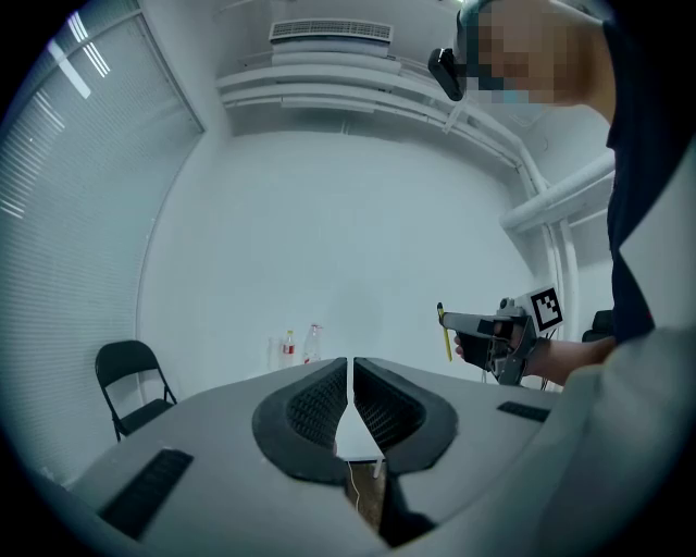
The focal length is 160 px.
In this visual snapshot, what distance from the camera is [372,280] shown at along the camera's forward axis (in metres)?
1.042

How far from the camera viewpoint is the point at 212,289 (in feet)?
3.011

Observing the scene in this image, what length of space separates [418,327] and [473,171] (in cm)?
188.0

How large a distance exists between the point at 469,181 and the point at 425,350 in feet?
5.724

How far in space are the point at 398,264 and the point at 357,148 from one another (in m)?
1.142

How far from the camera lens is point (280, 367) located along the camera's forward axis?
0.858m

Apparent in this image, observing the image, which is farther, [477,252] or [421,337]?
[477,252]

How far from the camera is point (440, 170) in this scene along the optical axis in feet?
4.394

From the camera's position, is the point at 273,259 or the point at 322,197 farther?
the point at 322,197

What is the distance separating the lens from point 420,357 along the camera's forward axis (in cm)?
97.5

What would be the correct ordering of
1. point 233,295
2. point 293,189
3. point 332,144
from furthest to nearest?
point 332,144, point 293,189, point 233,295

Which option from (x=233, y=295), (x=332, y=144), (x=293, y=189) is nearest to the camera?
(x=233, y=295)

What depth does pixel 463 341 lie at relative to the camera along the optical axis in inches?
9.24

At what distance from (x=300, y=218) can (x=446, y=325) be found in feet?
3.585

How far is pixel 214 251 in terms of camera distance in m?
0.966

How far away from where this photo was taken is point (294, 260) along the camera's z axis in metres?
1.013

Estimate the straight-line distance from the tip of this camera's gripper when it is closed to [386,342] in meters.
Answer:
0.960

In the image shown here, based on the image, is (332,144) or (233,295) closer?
(233,295)

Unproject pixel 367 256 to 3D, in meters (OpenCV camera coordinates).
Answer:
(0.118, -0.140, 1.070)

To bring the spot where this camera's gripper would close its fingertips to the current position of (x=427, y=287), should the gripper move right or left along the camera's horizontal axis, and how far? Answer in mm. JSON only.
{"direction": "right", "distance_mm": 540}

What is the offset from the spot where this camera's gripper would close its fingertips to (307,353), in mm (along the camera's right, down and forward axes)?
(-255, 394, 791)

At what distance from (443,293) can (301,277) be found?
97.8 cm

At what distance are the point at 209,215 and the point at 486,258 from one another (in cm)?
233.1

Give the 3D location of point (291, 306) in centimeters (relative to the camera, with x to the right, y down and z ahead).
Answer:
(-34.6, 17.6, 95.5)

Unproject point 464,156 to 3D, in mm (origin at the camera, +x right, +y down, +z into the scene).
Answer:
(1395, -1464, 1463)

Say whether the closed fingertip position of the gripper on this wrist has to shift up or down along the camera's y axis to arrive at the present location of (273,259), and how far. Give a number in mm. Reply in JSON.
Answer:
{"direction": "up", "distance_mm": 169}

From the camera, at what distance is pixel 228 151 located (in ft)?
3.803
